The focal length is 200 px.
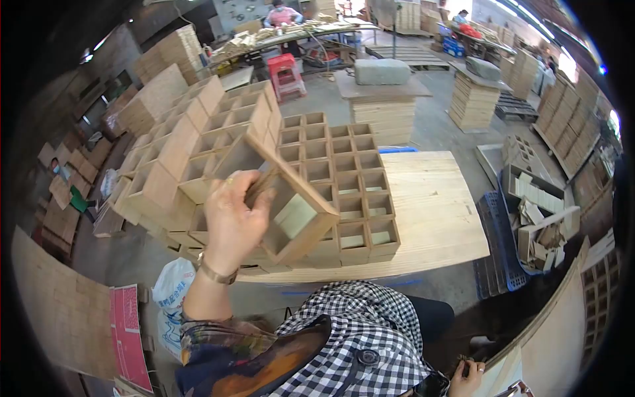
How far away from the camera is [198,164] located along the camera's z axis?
448 millimetres

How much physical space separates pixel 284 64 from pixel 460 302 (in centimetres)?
257.7

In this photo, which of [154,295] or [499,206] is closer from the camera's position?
[499,206]

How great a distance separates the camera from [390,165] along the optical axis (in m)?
0.885

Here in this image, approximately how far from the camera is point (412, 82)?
40.80 inches

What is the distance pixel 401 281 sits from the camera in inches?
39.00

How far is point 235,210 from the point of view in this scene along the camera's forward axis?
20.4 cm

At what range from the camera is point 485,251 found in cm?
61.4

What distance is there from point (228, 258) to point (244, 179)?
0.093 metres

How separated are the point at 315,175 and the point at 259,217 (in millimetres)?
448

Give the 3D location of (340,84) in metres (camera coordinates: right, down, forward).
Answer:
(0.140, -0.716, 1.076)

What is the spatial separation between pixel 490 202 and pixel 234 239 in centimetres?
121.6

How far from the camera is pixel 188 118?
44.7cm

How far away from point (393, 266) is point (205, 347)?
2.147ft

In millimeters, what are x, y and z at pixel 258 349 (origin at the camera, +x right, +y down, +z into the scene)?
(-65, 163, 177)

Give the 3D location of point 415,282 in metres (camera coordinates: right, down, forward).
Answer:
(0.564, 0.453, 1.004)

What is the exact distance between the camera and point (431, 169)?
836 millimetres

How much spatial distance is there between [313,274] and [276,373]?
0.574 meters

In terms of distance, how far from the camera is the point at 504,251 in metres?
0.672
